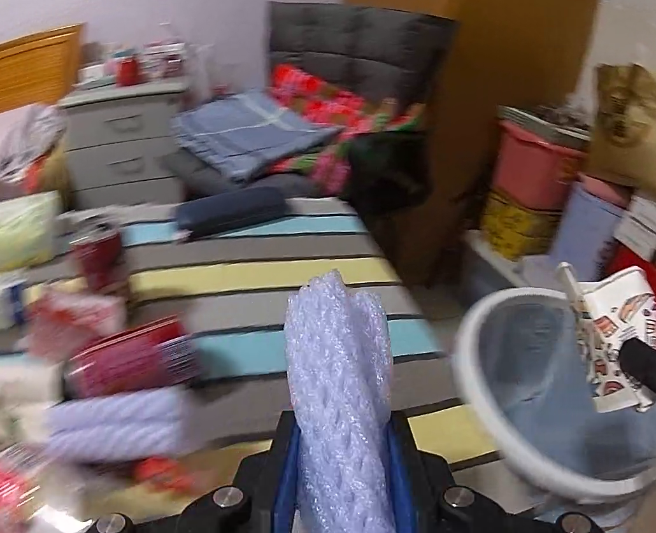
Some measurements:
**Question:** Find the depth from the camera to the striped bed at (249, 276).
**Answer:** 37.2 centimetres.

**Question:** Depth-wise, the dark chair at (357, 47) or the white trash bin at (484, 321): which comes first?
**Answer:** The white trash bin.

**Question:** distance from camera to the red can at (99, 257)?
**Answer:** 26.0 centimetres.

